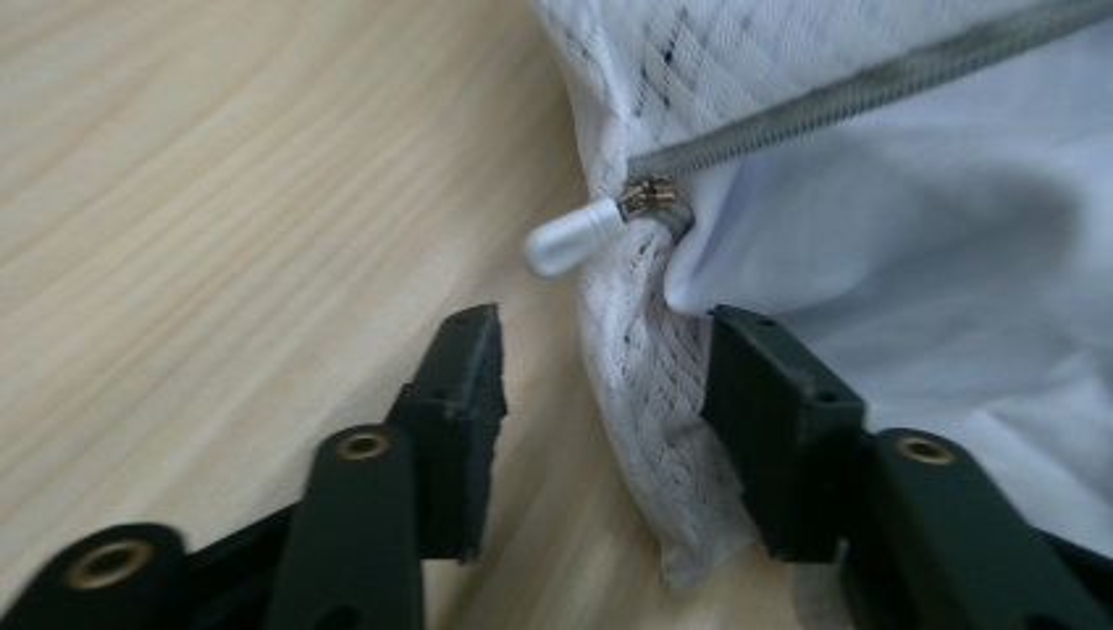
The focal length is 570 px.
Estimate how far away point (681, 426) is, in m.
0.100
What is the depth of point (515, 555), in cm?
11.3
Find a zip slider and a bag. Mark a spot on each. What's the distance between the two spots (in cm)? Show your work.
Zip slider: at (563, 242), depth ≈ 9.4 cm
Bag: at (885, 240), depth ≈ 9.9 cm
Difference across the image ≈ 5.7 cm
Depth difference = 9.9 − 9.4 = 0.5 cm
Total distance = √(difference across the image² + depth difference²) = √(5.7² + 0.5²) = 5.7 cm
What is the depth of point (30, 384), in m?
0.112
